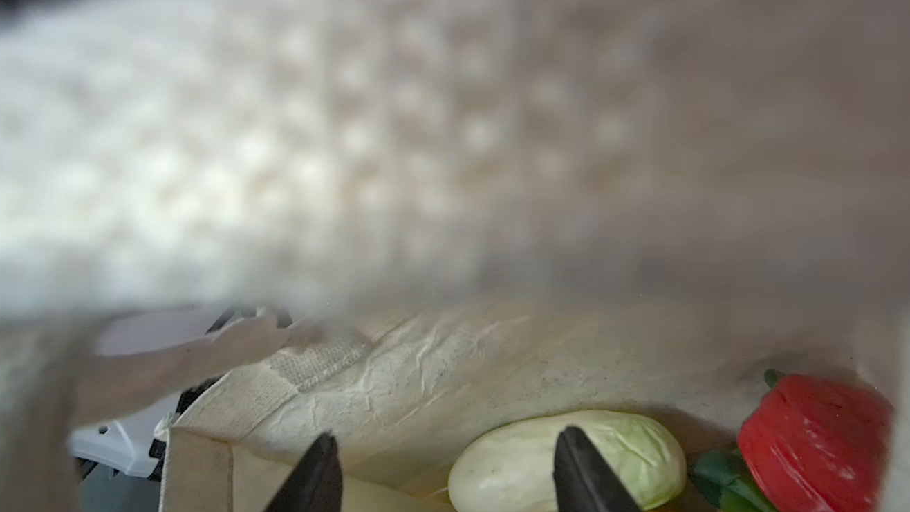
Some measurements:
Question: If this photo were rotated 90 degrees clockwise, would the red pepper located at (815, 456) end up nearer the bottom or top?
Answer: bottom

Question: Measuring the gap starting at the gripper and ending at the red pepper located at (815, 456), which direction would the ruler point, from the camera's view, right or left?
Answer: right

